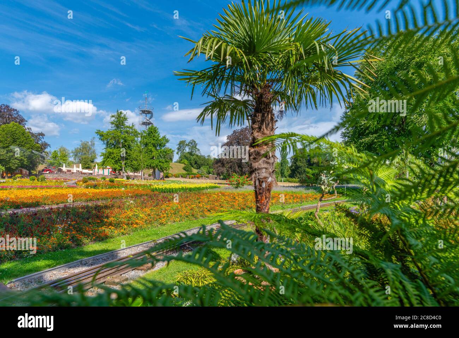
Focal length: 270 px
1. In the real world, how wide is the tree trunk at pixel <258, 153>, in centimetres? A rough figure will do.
32 cm
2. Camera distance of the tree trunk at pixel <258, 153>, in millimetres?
3204 mm
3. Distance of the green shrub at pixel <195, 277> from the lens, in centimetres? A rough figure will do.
383 cm
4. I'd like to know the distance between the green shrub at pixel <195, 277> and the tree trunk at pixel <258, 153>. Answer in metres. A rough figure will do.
2.02 m
